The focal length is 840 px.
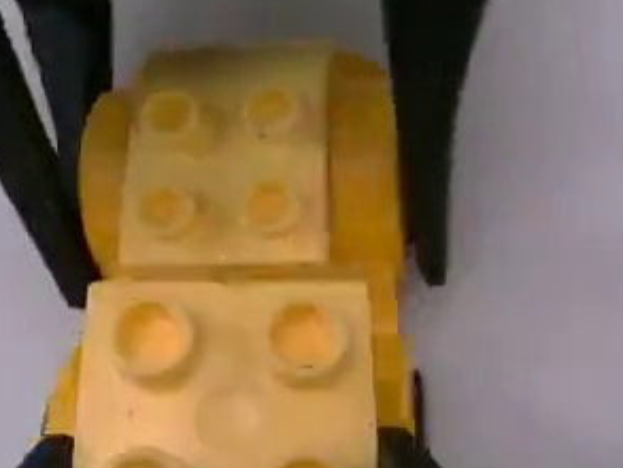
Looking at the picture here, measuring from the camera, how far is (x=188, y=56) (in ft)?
0.435

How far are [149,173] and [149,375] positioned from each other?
0.045 m

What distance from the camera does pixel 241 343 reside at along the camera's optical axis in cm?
8.9

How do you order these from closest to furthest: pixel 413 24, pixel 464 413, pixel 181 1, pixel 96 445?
pixel 96 445 → pixel 413 24 → pixel 464 413 → pixel 181 1

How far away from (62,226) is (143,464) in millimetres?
66

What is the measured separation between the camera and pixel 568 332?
0.151m

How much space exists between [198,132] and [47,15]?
44mm

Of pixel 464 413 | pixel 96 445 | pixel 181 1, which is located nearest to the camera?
pixel 96 445

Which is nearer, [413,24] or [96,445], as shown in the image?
[96,445]

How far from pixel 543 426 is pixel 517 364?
1.1 cm

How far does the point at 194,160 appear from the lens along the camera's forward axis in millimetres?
121

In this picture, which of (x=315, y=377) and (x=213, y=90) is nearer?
(x=315, y=377)

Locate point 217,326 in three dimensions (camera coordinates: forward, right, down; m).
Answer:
(0.090, -0.010, 0.010)

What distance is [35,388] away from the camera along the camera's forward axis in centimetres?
16.0

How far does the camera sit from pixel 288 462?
0.082m

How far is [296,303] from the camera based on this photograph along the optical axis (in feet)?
0.297

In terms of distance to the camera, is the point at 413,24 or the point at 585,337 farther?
the point at 585,337

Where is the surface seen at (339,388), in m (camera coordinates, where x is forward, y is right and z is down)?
(0.088, 0.003, 0.016)

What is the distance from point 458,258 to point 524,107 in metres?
0.034

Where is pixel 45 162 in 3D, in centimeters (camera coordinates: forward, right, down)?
(13.2, -4.3, -1.2)

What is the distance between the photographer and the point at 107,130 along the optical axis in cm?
12.9

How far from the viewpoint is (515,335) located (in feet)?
0.498

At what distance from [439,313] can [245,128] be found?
0.055 metres
